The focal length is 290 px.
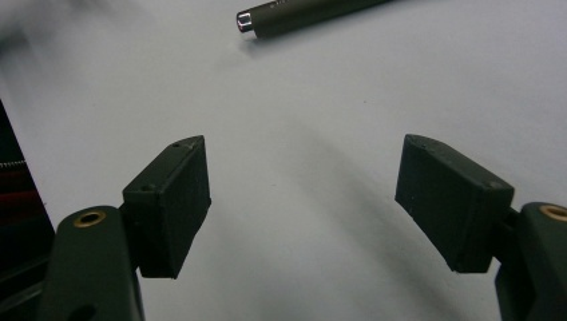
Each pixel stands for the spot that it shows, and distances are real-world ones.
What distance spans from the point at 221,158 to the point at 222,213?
0.109 ft

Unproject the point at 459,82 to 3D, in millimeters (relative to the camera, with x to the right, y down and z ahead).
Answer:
(90, -40, 148)

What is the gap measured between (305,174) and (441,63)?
0.094 meters

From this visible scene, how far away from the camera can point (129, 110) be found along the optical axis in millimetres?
215

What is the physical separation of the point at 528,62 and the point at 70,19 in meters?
0.390

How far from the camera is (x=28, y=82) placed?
27.6cm

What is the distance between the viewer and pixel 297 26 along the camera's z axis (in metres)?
0.188

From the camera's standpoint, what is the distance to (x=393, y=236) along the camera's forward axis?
12.7 cm

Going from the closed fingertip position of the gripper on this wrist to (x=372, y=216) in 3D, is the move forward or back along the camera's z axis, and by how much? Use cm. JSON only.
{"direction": "forward", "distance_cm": 2.1}

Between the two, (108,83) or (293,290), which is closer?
(293,290)

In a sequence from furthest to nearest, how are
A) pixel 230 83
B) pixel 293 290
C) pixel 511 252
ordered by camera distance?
pixel 230 83, pixel 293 290, pixel 511 252

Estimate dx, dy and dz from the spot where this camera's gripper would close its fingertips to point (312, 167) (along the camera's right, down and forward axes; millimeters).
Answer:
(6, -3, 40)

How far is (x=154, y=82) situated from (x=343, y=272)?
18.8 cm

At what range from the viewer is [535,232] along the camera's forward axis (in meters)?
0.061

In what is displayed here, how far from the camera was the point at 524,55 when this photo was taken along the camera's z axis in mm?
143

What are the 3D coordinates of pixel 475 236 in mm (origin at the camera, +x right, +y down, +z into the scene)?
(49, 19, 73)

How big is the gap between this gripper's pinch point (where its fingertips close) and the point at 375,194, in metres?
0.043

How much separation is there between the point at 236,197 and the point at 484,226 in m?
0.115

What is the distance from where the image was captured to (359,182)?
0.465ft

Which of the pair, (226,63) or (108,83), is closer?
(226,63)

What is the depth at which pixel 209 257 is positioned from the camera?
0.488ft

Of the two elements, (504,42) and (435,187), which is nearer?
(435,187)

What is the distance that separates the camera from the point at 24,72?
28.5cm

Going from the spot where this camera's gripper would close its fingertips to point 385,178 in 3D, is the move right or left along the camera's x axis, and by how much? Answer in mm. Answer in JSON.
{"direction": "right", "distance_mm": 40}

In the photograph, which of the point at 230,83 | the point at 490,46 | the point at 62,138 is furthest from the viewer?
the point at 62,138

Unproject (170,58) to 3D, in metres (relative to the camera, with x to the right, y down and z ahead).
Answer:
(-0.087, -0.079, 0.225)

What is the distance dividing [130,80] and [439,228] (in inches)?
9.25
